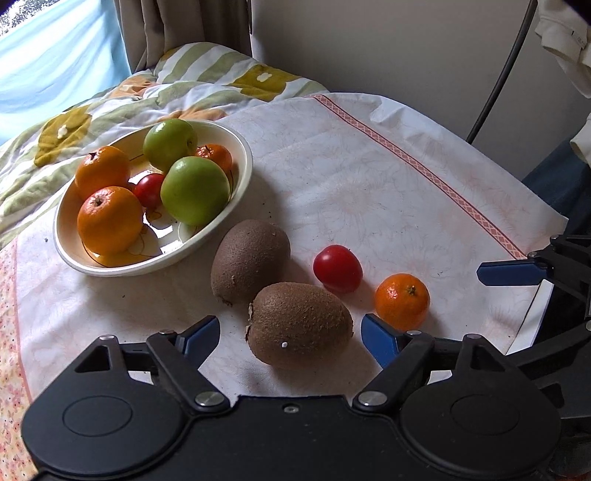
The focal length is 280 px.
Give your best guess for how wide the brown kiwi at x=300, y=324 is.
Answer:
61 mm
how far is it the small red tomato at x=337, y=268 to the brown kiwi at x=300, y=324
Answer:
56 mm
Please compare the brown kiwi at x=300, y=324 and the small red tomato at x=337, y=268 and say which is nearer to the camera.
Answer:
the brown kiwi
